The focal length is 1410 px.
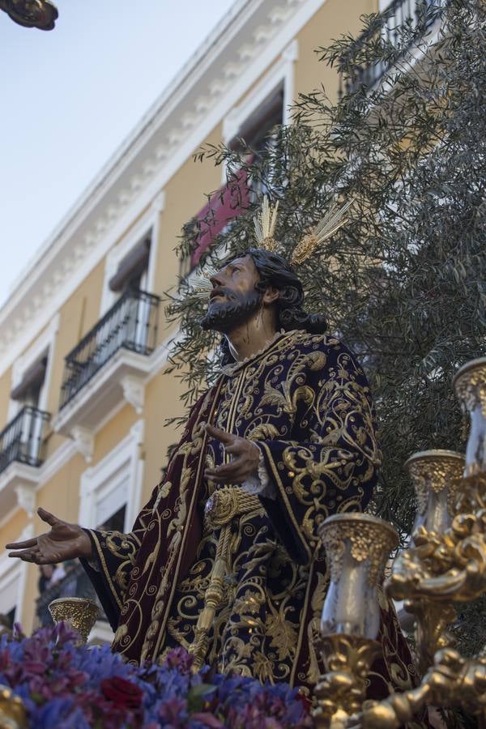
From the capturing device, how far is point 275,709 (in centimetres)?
304

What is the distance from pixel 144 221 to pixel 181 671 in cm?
1483

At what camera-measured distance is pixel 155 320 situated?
15.8 metres

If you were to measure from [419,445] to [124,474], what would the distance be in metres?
9.36

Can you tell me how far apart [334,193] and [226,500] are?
3.54 m

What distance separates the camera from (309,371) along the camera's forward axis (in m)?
4.55

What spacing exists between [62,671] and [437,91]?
17.5ft

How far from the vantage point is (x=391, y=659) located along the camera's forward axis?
3.88 metres

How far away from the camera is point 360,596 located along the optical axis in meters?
3.13

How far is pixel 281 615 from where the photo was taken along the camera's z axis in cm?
397

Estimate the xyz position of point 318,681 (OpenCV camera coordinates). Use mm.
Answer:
(178, 745, 3312)

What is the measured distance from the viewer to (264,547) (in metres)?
4.11

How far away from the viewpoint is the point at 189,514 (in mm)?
4293

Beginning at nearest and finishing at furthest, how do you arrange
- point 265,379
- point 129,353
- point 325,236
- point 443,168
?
point 265,379 → point 325,236 → point 443,168 → point 129,353

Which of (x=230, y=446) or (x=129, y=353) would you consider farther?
(x=129, y=353)

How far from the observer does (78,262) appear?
19.4 metres

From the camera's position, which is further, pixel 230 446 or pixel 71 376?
pixel 71 376

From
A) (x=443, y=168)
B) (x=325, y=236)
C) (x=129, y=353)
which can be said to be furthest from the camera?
(x=129, y=353)

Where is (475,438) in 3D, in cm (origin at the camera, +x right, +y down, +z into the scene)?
(55, 17, 332)

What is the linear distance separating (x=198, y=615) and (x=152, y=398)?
11.3 metres

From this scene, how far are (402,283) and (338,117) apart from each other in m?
1.07

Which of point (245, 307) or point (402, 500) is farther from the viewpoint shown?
point (402, 500)

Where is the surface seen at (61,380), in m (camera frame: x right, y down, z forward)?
(-2.38, 0.21, 18.48)
